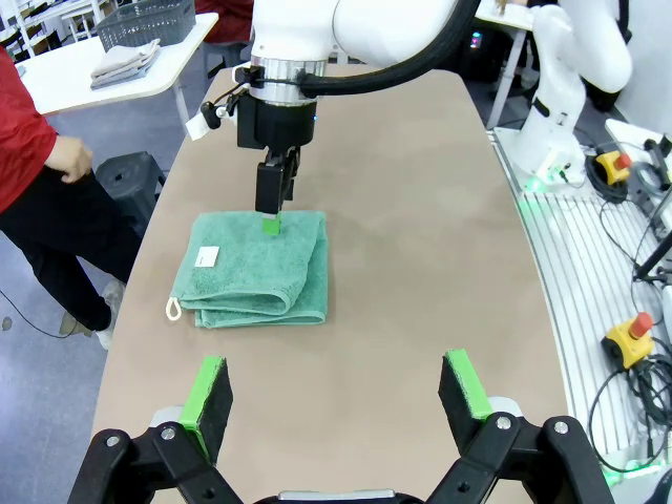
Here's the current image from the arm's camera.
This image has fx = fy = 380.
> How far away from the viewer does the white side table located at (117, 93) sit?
Approx. 82.2 cm
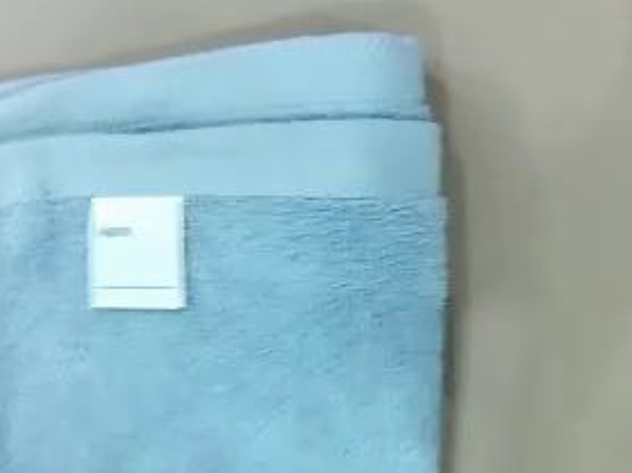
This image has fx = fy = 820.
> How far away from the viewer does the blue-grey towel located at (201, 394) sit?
Approx. 23.0 cm
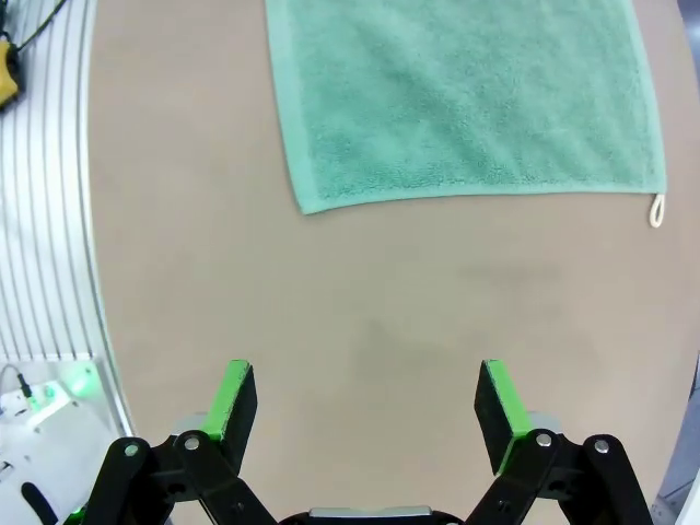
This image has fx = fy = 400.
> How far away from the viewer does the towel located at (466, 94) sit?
Approx. 26.5 cm
